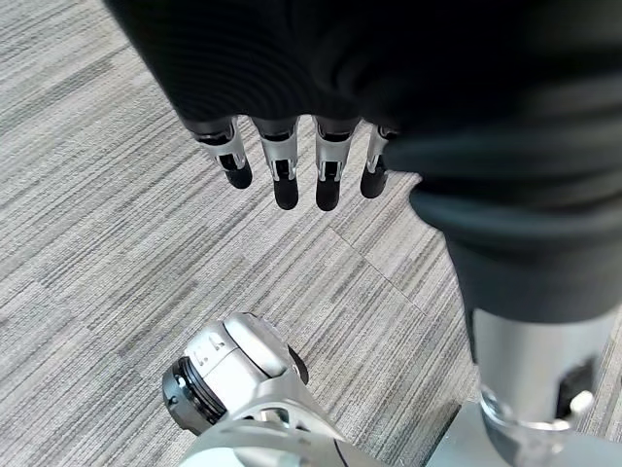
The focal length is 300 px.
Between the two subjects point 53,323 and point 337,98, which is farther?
point 53,323

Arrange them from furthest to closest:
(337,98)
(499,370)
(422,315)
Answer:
(422,315), (499,370), (337,98)

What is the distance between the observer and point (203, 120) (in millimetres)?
89

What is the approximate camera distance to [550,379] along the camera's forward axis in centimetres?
10.8

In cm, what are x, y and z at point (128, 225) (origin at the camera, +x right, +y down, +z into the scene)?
(-33.7, -4.5, 54.4)

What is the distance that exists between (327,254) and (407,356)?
26.8 cm

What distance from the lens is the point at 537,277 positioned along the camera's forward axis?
59 millimetres

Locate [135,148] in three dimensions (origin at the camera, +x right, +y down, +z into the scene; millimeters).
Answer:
(-343, -192, 574)

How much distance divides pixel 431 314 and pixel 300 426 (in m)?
0.51

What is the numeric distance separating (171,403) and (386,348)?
426 millimetres

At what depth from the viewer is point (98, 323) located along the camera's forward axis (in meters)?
0.50

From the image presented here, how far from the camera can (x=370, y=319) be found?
2.044ft

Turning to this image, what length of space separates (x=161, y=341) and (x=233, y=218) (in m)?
0.25

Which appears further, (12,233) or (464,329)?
(464,329)

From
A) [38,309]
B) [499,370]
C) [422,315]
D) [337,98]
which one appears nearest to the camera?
[337,98]

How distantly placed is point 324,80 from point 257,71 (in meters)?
0.02

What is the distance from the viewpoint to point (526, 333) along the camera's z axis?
0.233 feet

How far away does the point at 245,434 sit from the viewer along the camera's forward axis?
0.603 feet

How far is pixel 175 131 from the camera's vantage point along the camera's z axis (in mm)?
600

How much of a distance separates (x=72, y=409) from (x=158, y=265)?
0.25m

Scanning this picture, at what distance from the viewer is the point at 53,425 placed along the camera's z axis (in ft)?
1.49

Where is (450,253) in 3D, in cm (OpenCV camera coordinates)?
(3.0, 0.1, 7.0)
